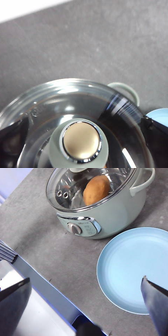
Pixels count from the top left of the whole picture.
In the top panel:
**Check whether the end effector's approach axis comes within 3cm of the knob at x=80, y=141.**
Nope

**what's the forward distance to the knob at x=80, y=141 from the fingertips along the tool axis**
About 0.033m

